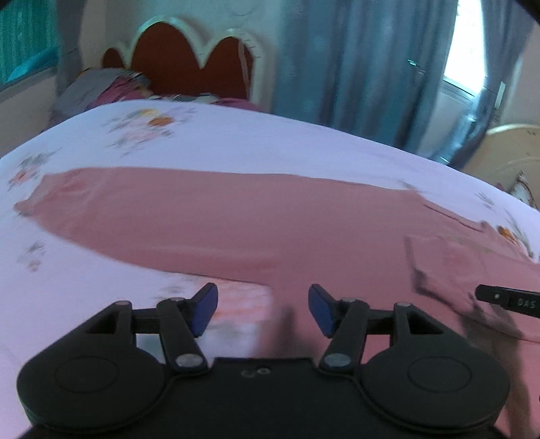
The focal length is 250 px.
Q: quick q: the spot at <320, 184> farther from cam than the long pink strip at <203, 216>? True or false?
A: True.
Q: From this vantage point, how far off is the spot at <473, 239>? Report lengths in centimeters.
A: ~29.8 centimeters.
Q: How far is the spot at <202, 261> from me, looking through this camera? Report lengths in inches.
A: ~9.0 inches.
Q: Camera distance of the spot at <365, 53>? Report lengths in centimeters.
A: ~97.0 centimeters.
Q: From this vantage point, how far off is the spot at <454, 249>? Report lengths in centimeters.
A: ~27.5 centimeters.
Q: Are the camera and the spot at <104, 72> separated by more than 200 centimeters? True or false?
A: False.
